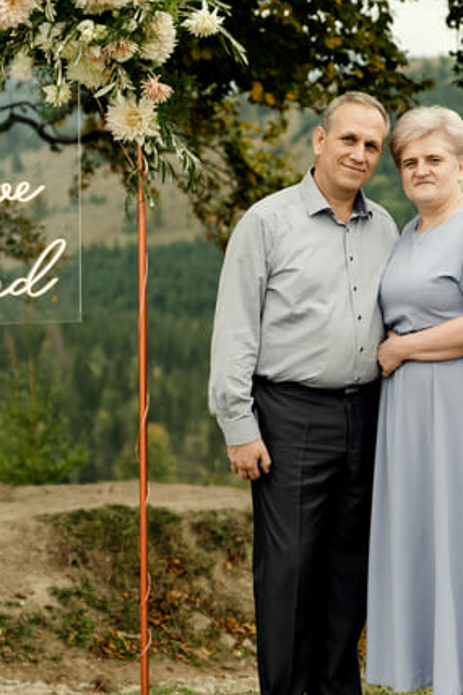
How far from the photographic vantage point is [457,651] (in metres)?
4.14

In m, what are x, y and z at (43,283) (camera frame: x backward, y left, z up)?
(-4.77, 0.71, 0.24)

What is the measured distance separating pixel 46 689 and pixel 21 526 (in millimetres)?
1434

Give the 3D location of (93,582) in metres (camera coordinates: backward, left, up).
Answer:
(-8.17, 0.88, -1.49)

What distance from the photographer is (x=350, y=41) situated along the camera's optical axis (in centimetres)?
820

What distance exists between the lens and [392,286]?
423 centimetres

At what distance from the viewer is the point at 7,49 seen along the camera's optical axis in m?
4.51

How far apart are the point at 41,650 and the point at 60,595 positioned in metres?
0.48

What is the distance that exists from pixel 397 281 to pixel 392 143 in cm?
46

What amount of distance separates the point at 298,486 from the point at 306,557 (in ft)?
0.83

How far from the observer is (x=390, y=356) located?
4.22 meters

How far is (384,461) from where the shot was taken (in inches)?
168

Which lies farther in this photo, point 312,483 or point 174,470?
point 174,470

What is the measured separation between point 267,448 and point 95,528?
4.33 m

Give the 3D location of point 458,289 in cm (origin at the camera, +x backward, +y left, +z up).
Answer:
(-414, -74, 19)

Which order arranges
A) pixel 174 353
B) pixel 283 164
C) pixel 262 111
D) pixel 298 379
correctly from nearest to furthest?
pixel 298 379
pixel 283 164
pixel 262 111
pixel 174 353

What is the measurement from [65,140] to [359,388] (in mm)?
1688

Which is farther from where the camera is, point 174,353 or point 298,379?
point 174,353

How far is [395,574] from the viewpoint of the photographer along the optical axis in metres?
4.19

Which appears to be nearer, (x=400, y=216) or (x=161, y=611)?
(x=161, y=611)

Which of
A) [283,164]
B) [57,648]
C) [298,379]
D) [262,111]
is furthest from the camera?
[262,111]

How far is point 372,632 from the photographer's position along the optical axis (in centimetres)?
430

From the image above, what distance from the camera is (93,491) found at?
31.6 ft
